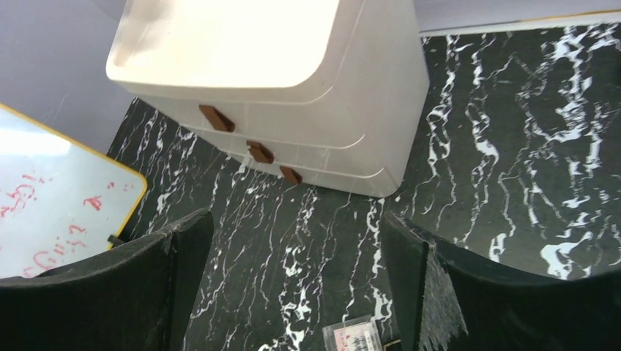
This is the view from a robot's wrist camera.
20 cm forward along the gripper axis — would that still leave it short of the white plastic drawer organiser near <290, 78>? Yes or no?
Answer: no
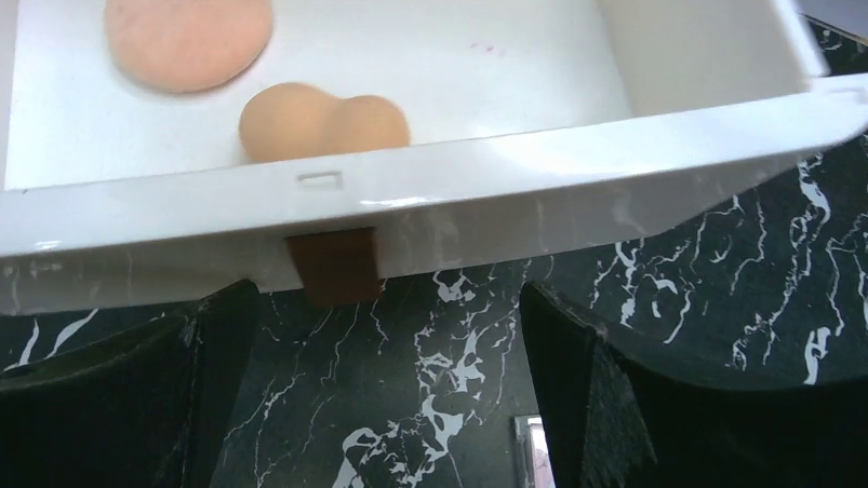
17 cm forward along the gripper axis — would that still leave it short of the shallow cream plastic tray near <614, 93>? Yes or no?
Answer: no
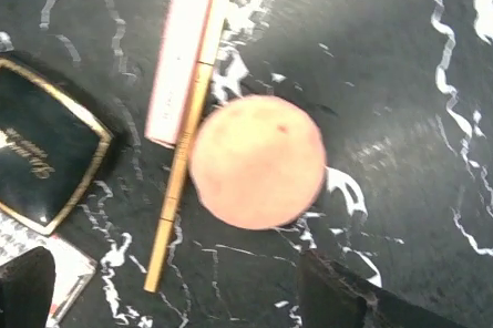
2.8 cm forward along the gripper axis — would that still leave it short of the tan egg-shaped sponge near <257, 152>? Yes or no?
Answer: yes
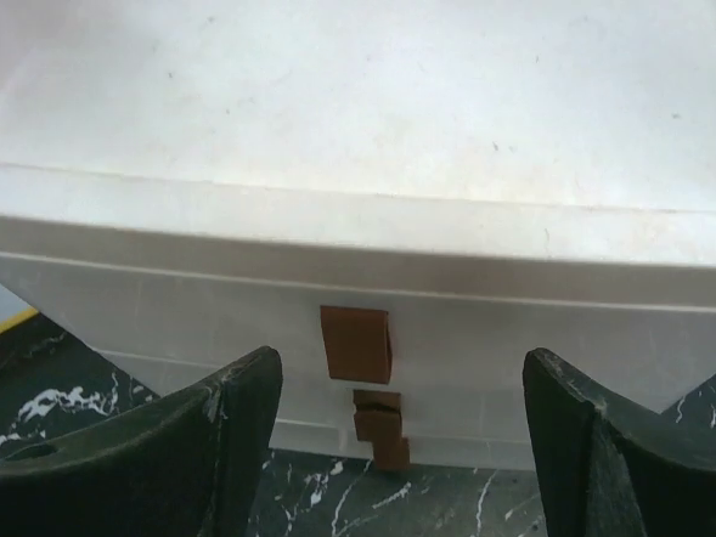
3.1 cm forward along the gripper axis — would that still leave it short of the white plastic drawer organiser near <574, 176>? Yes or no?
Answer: yes
